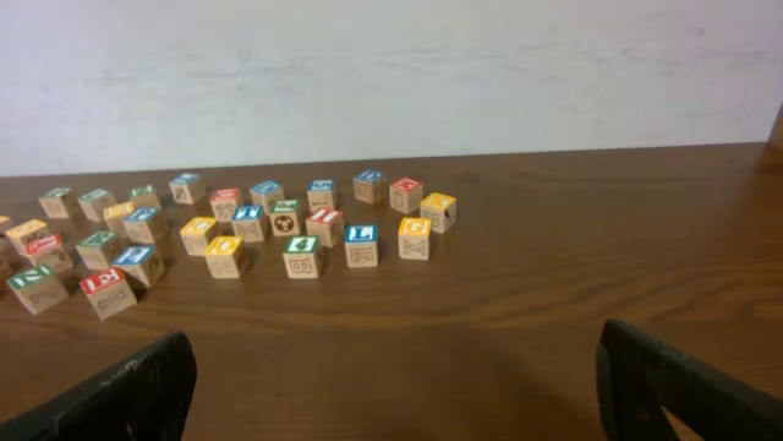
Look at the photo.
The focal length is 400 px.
- Does the cube at column 107, row 289 fall inside the right half of the frame?
[A] no
[B] yes
- A
- If a vertical line is drawn on the image halfway between the yellow block at column 414, row 226 and the cube at column 107, row 289, is the cube at column 107, row 289 to its right or left?
[A] right
[B] left
- B
